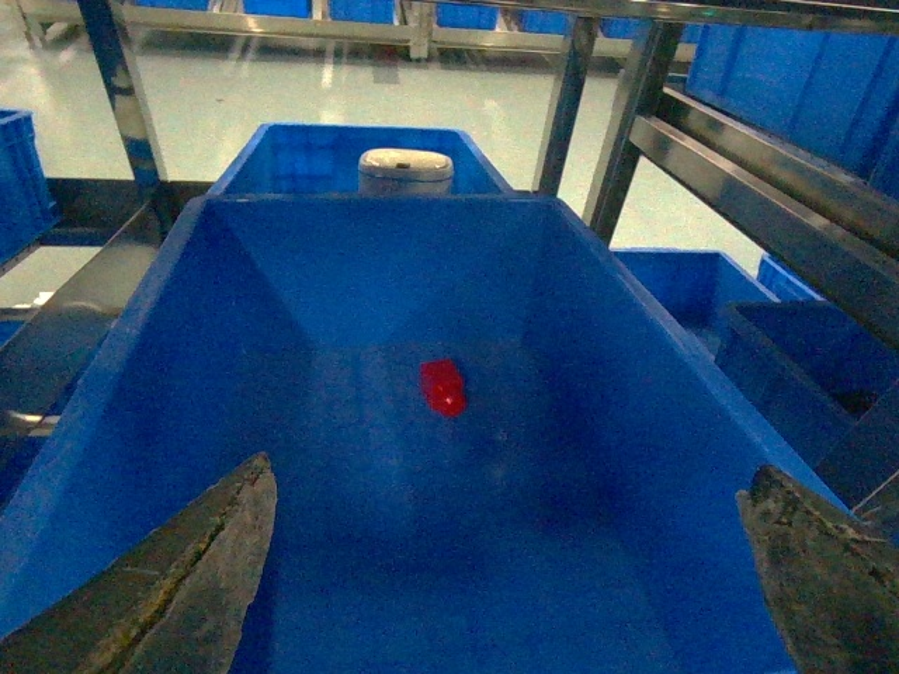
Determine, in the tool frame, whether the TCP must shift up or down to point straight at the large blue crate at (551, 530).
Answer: down
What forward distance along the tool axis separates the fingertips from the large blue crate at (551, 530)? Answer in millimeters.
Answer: 237
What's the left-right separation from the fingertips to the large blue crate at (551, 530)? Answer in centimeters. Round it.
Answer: right: 6
